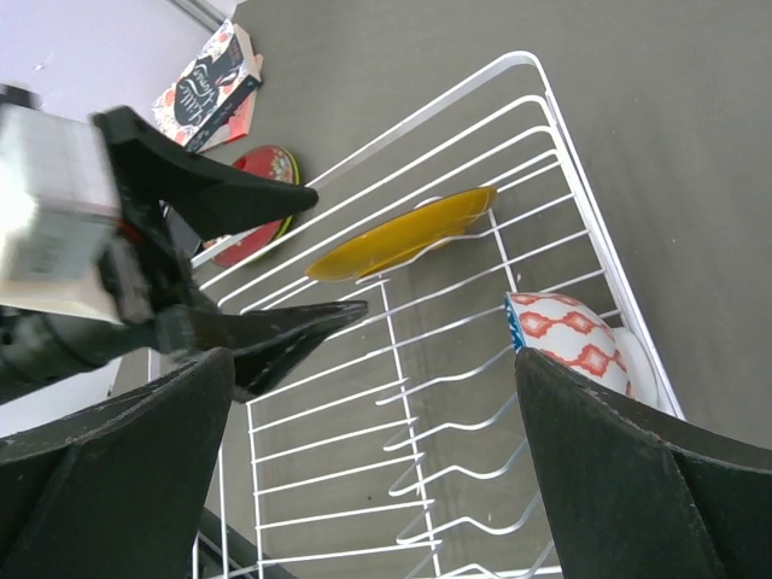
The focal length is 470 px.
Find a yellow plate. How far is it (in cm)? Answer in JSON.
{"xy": [390, 244], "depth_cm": 29.7}
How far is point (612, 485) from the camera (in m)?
0.088
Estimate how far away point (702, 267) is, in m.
0.298
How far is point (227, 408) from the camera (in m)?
0.142
